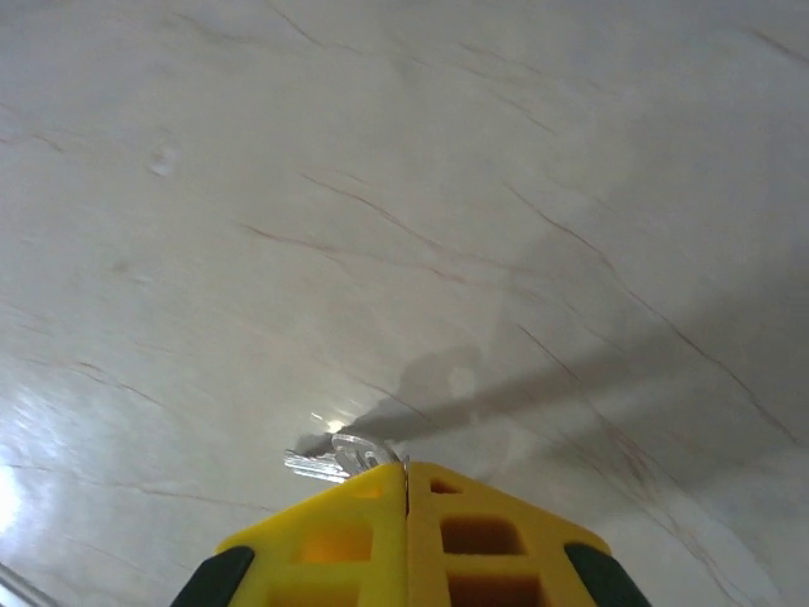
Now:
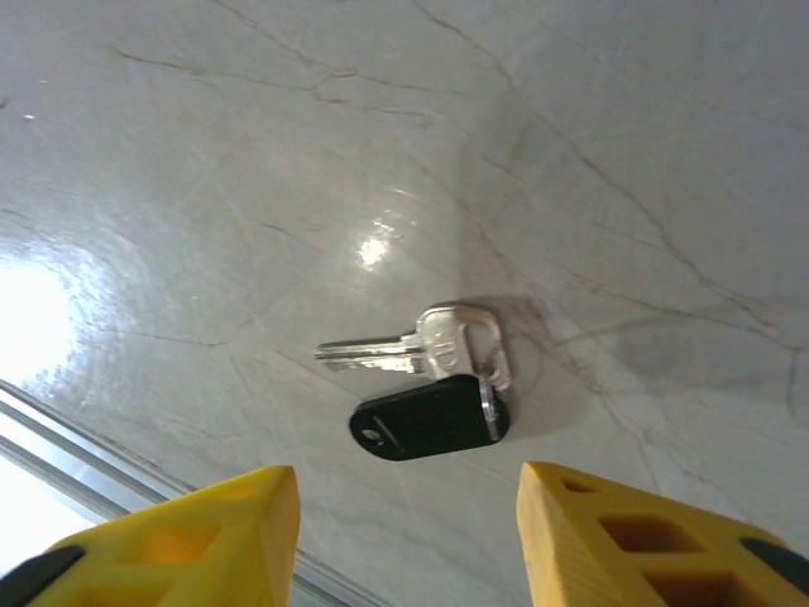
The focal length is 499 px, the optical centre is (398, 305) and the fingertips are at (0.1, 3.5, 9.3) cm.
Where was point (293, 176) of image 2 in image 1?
[406, 341]
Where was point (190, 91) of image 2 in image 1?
[316, 265]
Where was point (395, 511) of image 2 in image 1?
out of view
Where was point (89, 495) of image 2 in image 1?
out of view
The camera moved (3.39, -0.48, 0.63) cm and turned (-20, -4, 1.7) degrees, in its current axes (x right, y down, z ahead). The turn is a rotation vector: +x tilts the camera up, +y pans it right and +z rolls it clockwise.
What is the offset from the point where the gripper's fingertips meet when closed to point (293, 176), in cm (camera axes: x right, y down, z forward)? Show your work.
Match in image 1: (406, 341)
Lens distortion: small
Corrected for the turn = (406, 341) rotated by (20, 4, -1.7) degrees = (441, 162)
Shift in x = 441 - 293 = 148 px
Pixels from centre = 441 - 398 = 43 px
Depth = (focal length * move right - pixels from centre * move ahead) / shift = (499 * 3.39 - 43 * 0.63) / 148 = (1691.61 - 27.09) / 148 = 1664.52 / 148 = 11.2 cm
Right of the camera = (x - centre x) * depth / focal length = (293 - 398) * 11.2 / 499 = -2.4 cm
Down from the camera = (y - centre y) * depth / focal length = (176 - 305) * 11.2 / 499 = -2.9 cm
Offset = (right, down, depth) - fingertips = (-2.4, -2.9, 11.2) - (0.1, 3.5, 9.3) = (-2.5, -6.4, 1.9) cm
Would the fingertips close on that exact spot? no
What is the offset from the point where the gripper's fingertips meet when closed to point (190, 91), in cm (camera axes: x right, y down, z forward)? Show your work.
Match in image 1: (316, 265)
Lens distortion: small
Corrected for the turn = (316, 265) rotated by (20, 4, -1.7) degrees = (342, 80)
Shift in x = 342 - 190 = 152 px
Pixels from centre = 342 - 398 = -56 px
Depth = (focal length * move right - pixels from centre * move ahead) / shift = (499 * 3.39 - (-56) * 0.63) / 152 = (1691.61 - (-35.28)) / 152 = 1726.89 / 152 = 11.4 cm
Right of the camera = (x - centre x) * depth / focal length = (190 - 398) * 11.4 / 499 = -4.8 cm
Down from the camera = (y - centre y) * depth / focal length = (91 - 305) * 11.4 / 499 = -4.9 cm
Offset = (right, down, depth) - fingertips = (-4.8, -4.9, 11.4) - (0.1, 3.5, 9.3) = (-4.9, -8.4, 2.1) cm
Would the fingertips close on that exact spot? no
